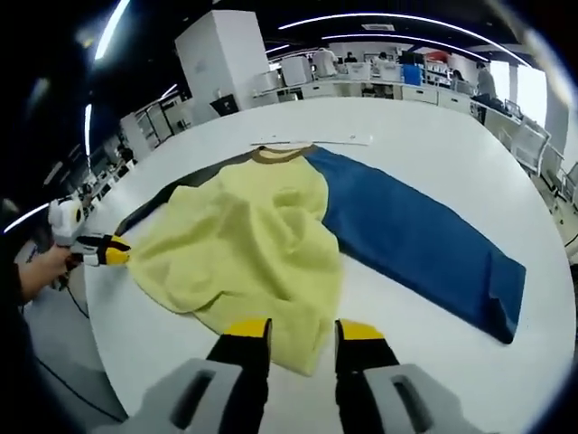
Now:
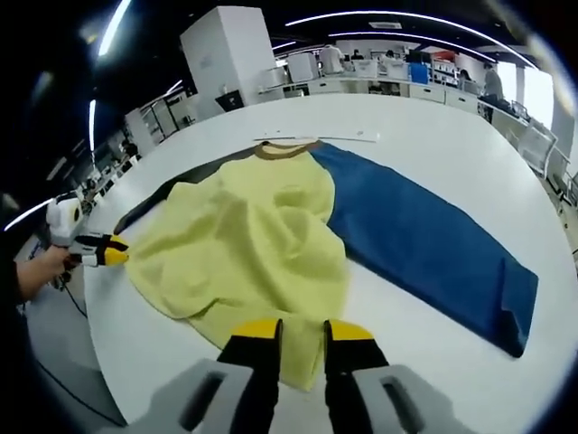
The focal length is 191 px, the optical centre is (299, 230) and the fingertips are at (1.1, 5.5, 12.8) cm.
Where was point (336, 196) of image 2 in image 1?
[329, 197]
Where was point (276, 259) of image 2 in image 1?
[277, 255]
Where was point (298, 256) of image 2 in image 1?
[296, 251]
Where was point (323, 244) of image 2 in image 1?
[319, 240]
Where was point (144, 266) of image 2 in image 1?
[148, 265]
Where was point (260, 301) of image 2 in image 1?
[263, 294]
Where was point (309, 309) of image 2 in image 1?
[308, 297]
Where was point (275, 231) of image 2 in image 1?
[275, 229]
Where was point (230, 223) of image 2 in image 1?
[233, 224]
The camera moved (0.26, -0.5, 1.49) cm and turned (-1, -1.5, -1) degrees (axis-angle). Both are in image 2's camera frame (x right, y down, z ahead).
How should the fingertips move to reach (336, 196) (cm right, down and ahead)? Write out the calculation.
In image 1: (329, 197)
Lens distortion: small
With the camera's turn undone = (329, 197) rotated by (1, 1.5, 1) degrees = (335, 194)
Parallax in y = 194 - 196 = -2 px, too small to triangulate
Depth by eye ≈ 21.0 cm
Right of the camera ≈ 4.2 cm
Down from the camera ≈ -3.9 cm
Offset = (right, down, depth) - fingertips = (4.2, -3.9, 21.0) - (1.1, 5.5, 12.8) = (3.1, -9.4, 8.2) cm
Between the fingers? no
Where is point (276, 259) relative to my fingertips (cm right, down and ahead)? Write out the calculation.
In image 1: (277, 255)
Lens distortion: small
With the camera's turn undone = (277, 255) rotated by (1, 1.5, 1) degrees = (282, 251)
Parallax in y = 251 - 259 = -8 px, too small to triangulate
Depth by eye ≈ 16.3 cm
Right of the camera = (x - centre x) × depth / focal length = (276 - 299) × 16.3 / 191 = -2.0 cm
Down from the camera = (y - centre y) × depth / focal length = (259 - 230) × 16.3 / 191 = 2.5 cm
Offset = (right, down, depth) - fingertips = (-2.0, 2.5, 16.3) - (1.1, 5.5, 12.8) = (-3.1, -3.0, 3.5) cm
Between the fingers? no
